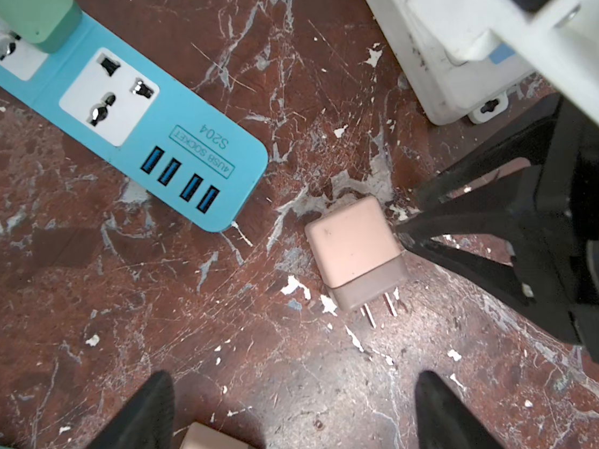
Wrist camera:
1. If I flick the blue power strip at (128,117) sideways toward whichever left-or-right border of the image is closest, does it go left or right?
Left
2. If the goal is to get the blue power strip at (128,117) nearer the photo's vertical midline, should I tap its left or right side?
Left
